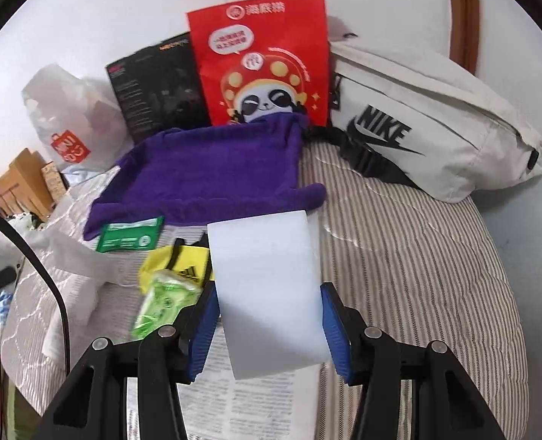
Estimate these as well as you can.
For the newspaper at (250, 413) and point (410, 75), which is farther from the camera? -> Looks like point (410, 75).
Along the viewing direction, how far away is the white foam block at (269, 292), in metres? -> It's about 0.103 metres away.
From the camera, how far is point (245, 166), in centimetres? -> Approximately 37.0 centimetres.
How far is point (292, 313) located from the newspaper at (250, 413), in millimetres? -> I'd say 130 millimetres.
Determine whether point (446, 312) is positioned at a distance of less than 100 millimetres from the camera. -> no
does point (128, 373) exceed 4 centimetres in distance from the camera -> yes
